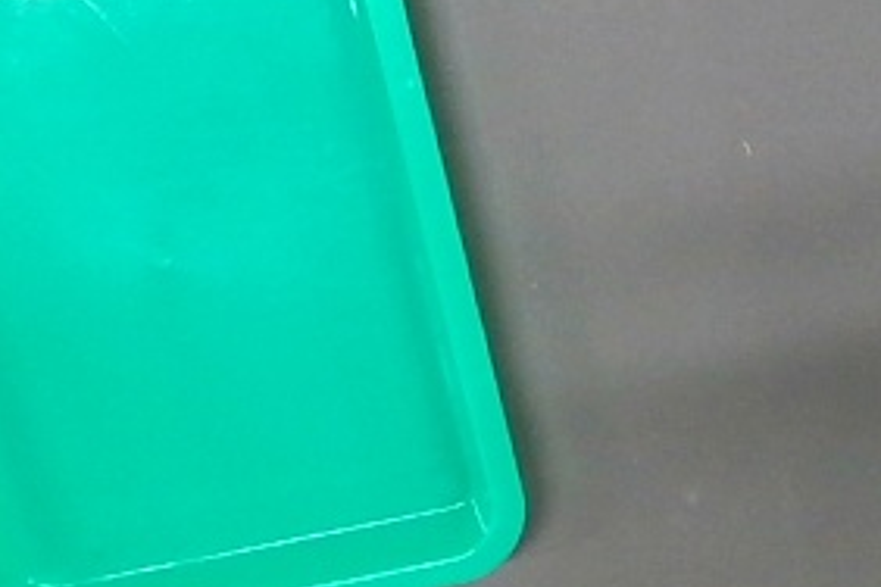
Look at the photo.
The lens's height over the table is 51 cm.
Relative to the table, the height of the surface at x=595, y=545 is 0 cm.
